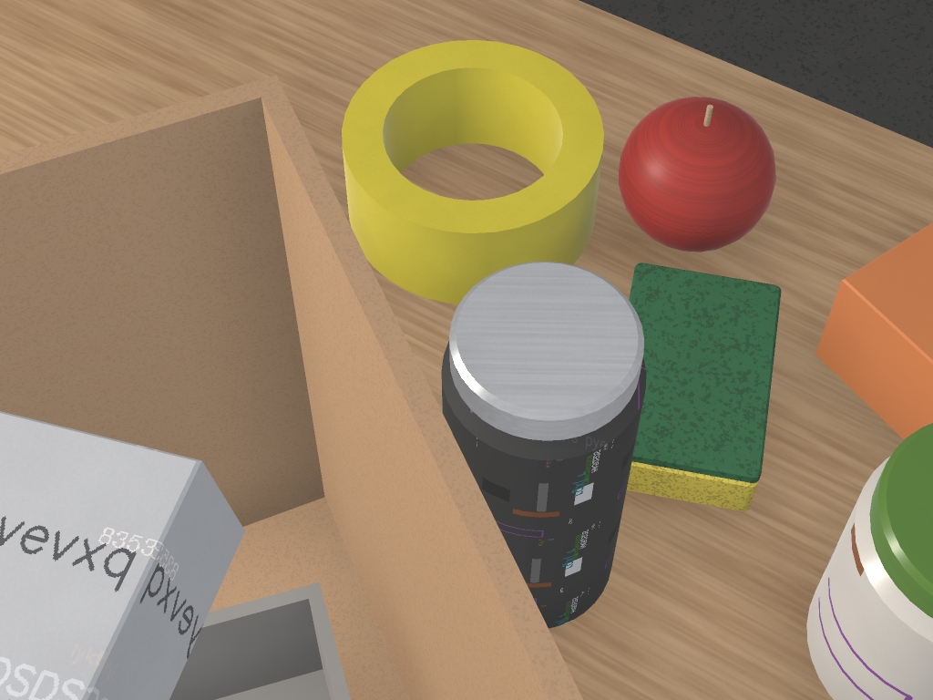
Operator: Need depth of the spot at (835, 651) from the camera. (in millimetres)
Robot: 496 mm
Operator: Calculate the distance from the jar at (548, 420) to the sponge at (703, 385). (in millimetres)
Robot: 162 mm
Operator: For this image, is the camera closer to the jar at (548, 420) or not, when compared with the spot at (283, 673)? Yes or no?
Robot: yes
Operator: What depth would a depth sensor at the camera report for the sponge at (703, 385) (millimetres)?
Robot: 560 mm
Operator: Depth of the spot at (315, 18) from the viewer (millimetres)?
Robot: 719 mm
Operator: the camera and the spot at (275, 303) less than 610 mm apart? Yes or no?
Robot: yes
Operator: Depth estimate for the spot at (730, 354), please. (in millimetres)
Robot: 569 mm
